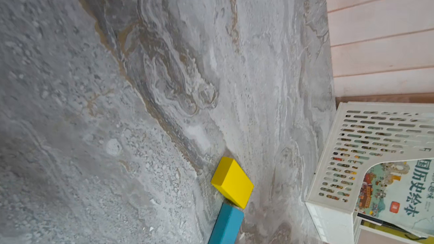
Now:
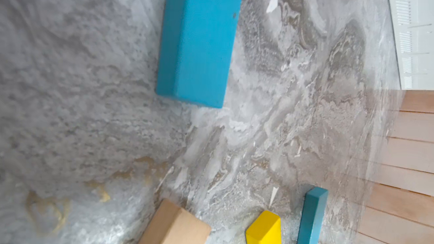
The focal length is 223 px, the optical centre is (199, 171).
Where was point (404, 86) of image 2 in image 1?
[322, 240]
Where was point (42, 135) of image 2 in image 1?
out of view
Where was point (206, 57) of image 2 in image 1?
out of view
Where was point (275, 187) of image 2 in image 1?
out of view
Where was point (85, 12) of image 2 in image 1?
out of view
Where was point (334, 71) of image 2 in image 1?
out of view
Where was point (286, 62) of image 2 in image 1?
out of view
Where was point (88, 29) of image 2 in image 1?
out of view
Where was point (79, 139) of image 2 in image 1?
out of view
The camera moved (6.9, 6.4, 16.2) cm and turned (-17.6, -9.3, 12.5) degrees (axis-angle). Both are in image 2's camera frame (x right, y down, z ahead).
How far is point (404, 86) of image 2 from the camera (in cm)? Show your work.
Match in image 1: (322, 240)
Lens distortion: small, but non-square pixels can throw off triangulation
Depth by eye: about 47.2 cm
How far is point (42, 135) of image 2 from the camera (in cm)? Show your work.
Match in image 1: out of view, so can't triangulate
Depth by eye: about 7.2 cm
